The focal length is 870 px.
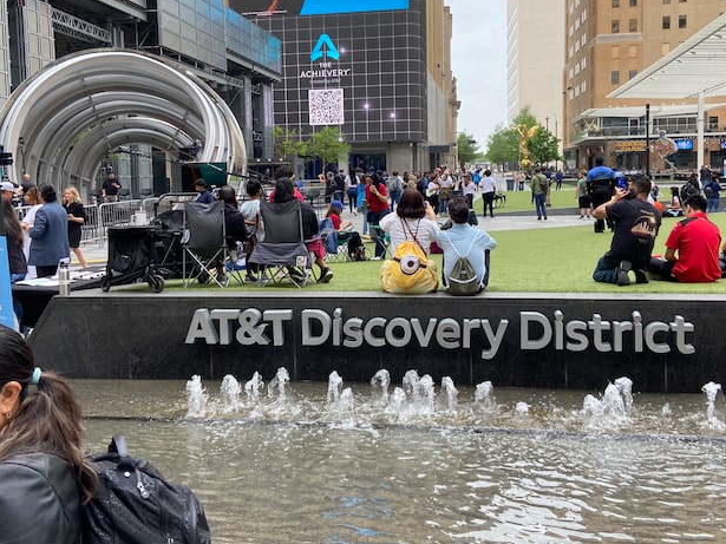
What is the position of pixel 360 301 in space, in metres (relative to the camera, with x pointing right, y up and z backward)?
(-0.02, -0.31, -9.23)

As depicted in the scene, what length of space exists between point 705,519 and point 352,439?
2.93 metres

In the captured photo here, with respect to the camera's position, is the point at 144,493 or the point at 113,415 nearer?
the point at 144,493

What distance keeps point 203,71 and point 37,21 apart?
17.7 metres

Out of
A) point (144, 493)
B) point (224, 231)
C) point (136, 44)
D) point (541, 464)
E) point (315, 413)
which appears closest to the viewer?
point (144, 493)

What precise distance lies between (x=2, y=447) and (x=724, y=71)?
4720 cm

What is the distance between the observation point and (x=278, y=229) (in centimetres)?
1080

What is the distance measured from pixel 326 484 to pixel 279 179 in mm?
5711

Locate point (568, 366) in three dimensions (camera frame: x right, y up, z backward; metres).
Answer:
(2.08, -0.96, -8.79)

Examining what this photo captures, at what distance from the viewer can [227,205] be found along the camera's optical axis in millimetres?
11166

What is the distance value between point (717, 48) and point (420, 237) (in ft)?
102

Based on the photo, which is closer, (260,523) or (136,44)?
(260,523)

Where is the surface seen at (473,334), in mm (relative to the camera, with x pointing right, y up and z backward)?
(1147, -647, -8978)

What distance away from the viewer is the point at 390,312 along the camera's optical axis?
9161mm

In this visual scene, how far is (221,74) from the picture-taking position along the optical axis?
5653cm

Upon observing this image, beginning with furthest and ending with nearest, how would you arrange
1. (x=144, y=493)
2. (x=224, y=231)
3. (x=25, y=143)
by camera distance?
(x=25, y=143) > (x=224, y=231) > (x=144, y=493)

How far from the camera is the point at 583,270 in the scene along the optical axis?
12.0 metres

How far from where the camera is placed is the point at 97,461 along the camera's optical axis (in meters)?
2.24

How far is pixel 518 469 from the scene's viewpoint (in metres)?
6.47

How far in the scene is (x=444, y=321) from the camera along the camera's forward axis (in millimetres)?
8982

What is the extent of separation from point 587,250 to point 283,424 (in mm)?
9757

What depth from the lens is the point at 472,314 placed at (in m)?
8.97

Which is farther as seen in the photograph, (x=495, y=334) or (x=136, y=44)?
(x=136, y=44)
